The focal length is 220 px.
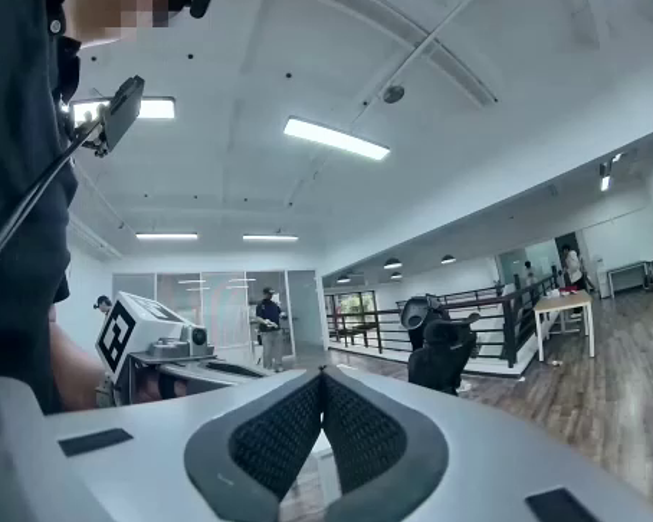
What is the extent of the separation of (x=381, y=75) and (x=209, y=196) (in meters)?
3.197

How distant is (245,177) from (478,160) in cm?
329.6

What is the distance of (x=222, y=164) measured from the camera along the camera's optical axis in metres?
2.839

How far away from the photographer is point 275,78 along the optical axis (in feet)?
5.923

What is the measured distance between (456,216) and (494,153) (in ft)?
2.982

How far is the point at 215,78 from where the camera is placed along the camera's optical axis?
5.405 ft

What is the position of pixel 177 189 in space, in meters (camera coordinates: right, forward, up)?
(-2.469, 3.091, 1.199)

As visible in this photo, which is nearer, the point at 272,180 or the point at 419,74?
the point at 419,74

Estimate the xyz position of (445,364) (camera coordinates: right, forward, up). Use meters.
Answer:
(0.692, 1.115, -0.602)

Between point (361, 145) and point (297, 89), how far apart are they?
0.964 m

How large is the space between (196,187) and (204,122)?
1.338m

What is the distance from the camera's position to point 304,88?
1.962 m

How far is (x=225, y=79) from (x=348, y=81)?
1285mm

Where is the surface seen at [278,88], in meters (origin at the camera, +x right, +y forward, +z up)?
(-0.500, 1.918, 1.832)

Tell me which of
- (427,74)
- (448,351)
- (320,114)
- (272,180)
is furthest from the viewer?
(272,180)

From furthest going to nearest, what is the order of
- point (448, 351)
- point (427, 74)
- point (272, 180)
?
point (272, 180) → point (427, 74) → point (448, 351)

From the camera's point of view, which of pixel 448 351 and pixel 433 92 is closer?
pixel 448 351

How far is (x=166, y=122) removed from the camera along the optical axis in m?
1.952

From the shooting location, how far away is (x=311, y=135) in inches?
69.45

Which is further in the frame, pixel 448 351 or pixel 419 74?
pixel 419 74

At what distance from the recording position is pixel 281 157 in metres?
2.921

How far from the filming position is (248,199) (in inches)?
146.76

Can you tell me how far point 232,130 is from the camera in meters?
2.322
